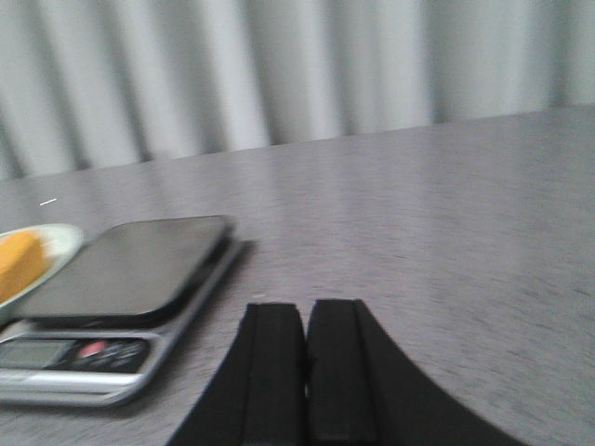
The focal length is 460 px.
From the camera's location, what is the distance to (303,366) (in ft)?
0.279

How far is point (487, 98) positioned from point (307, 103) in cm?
27.0

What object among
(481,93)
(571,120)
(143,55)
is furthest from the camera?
(143,55)

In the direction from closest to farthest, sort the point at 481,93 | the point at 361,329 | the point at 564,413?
1. the point at 361,329
2. the point at 564,413
3. the point at 481,93

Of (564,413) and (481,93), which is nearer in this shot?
(564,413)

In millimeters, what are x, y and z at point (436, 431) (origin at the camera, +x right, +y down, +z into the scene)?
(19, 30, 63)

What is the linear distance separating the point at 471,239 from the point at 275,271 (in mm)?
168

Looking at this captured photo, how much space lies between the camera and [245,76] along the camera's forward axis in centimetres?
72.4

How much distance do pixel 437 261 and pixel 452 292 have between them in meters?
0.041

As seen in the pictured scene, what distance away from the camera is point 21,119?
782mm

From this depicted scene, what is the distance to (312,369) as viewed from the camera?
0.083m

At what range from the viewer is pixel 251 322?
0.096 meters

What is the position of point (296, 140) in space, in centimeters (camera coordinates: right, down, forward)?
(0.2, -12.1, 77.4)

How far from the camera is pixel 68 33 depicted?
712 mm

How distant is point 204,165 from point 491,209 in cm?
43.9

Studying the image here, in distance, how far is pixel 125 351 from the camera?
304 millimetres

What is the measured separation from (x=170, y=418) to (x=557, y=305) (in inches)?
9.94

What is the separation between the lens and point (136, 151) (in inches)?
31.93

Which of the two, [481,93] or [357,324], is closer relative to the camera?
[357,324]

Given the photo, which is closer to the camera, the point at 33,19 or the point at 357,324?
the point at 357,324

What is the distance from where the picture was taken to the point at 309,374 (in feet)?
0.272

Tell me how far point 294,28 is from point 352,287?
48.1 centimetres

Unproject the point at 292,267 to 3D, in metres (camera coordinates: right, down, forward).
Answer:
(-0.002, 0.048, 0.400)
